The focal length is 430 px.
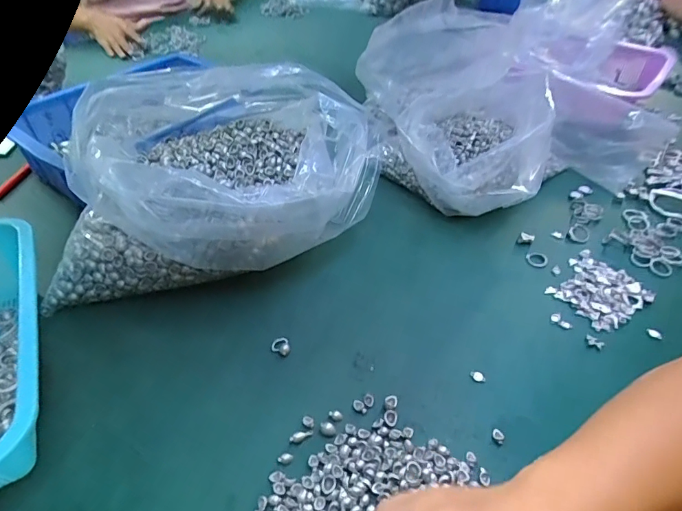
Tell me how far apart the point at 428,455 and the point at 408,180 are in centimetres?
35.0

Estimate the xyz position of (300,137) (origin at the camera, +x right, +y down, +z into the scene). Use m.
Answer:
(-0.047, -0.138, 0.506)

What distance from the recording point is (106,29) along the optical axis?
0.920 m

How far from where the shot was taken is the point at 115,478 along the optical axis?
0.319 m

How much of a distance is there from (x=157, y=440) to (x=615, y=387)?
0.378 meters

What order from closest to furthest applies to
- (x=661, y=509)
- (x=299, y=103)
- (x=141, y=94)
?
(x=661, y=509), (x=141, y=94), (x=299, y=103)

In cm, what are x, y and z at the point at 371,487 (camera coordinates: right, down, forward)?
(2.2, 16.6, 30.9)

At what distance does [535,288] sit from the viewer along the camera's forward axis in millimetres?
450

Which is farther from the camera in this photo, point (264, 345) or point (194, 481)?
point (264, 345)

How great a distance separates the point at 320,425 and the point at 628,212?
1.449ft

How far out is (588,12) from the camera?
0.611 meters

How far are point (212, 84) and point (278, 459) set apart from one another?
1.207 feet

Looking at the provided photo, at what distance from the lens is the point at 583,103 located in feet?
1.774

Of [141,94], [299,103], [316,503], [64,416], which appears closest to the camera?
[316,503]

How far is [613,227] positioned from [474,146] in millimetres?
186

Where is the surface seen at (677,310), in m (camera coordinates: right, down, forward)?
(0.324, 0.053, 0.416)

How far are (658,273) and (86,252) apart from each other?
1.914 feet

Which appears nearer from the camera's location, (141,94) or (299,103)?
(141,94)

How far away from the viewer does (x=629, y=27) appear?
2.401 feet

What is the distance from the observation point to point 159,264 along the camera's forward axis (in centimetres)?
41.7

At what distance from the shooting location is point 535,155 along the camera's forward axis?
18.85 inches

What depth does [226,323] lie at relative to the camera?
0.416 m

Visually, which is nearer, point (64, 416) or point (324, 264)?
point (64, 416)
